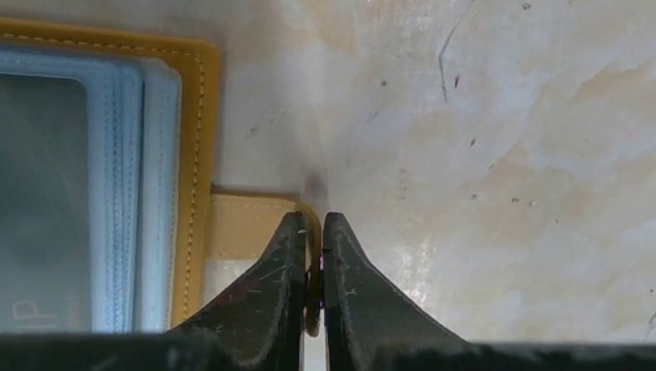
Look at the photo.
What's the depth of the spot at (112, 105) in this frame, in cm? Approx. 12.6 centimetres.
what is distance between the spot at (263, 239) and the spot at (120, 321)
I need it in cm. Approx. 4.4 centimetres.
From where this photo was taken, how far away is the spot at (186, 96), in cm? Approx. 13.6 centimetres.
